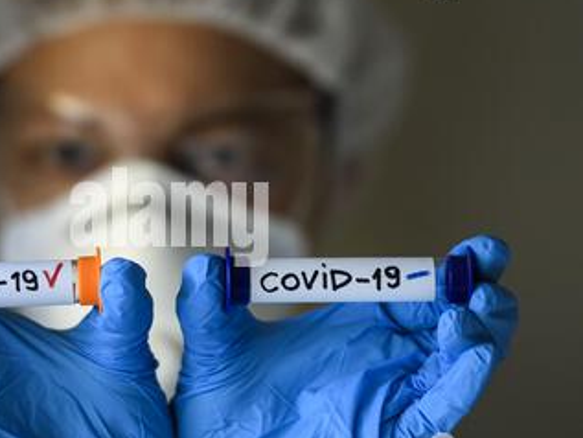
breadth of the test tube at (350, 280):
1.3cm.
max dimension of the test tube at (350, 280):
7.5cm.
camera depth of the blue nitrile glove at (2, 392):
48.0cm.
real length of the orange tube cap at (89, 280):
1.7cm.
the blue tube cap at (236, 282) estimated length:
1.7cm.
